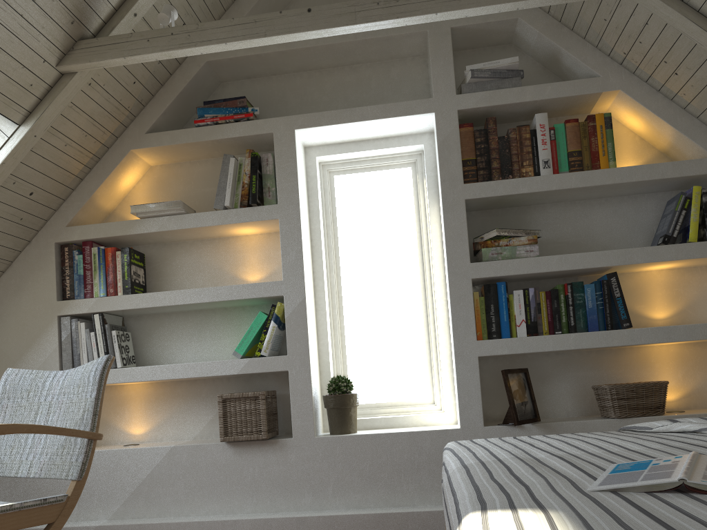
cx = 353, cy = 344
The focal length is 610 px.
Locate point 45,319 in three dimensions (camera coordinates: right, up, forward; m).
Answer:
(-1.38, 0.11, 2.72)

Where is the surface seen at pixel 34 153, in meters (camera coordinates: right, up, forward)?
(-1.26, 0.75, 2.40)

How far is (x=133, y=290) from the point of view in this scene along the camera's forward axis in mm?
2729

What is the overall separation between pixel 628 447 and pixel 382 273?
1.65m

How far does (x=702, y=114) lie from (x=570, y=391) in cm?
121

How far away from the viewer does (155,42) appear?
2146mm

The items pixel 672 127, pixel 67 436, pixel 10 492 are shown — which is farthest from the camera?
pixel 10 492

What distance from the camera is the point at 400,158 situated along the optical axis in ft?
9.35

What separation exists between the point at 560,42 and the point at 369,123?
2.78 feet

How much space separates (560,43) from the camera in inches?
98.4

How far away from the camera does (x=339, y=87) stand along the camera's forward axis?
2.82 meters

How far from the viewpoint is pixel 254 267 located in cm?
282

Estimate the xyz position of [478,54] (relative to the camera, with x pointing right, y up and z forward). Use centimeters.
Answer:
(57, 131, 274)

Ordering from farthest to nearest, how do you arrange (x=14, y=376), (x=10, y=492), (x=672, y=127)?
1. (x=10, y=492)
2. (x=672, y=127)
3. (x=14, y=376)

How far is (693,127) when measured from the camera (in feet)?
7.93

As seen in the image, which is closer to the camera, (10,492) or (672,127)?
(672,127)

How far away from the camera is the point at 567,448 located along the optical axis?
154 cm

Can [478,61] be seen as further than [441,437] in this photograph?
Yes

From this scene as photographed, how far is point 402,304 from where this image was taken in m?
2.89

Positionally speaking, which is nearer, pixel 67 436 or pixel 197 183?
pixel 67 436

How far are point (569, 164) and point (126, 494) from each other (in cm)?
234

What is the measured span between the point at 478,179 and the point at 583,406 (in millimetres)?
1067

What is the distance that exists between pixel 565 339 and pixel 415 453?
2.48ft
